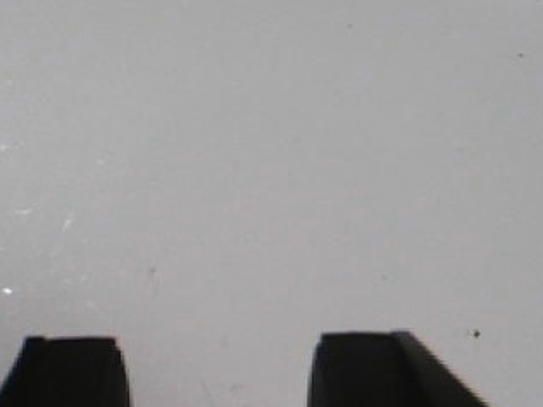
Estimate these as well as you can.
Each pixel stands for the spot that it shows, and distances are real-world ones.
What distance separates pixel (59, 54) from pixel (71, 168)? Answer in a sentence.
The Euclidean distance from pixel (59, 54) to pixel (71, 168) measures 2.6 inches.
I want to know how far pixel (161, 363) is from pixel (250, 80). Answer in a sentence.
The 3D distance between pixel (161, 363) and pixel (250, 80) comes to 6.2 inches.
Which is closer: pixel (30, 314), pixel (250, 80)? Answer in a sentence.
Comparing pixel (30, 314) and pixel (250, 80), the smaller distance from the camera belongs to pixel (30, 314).
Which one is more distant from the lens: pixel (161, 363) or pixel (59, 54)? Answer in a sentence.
Of pixel (161, 363) and pixel (59, 54), the more remote from the camera is pixel (59, 54).
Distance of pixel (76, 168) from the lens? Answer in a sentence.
The camera depth at pixel (76, 168) is 15.5 inches.
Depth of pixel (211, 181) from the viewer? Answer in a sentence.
The distance between the lens and pixel (211, 181) is 15.9 inches.
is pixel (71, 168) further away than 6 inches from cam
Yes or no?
Yes
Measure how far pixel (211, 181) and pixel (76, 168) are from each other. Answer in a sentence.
Taking depth into account, pixel (211, 181) and pixel (76, 168) are 2.5 inches apart.
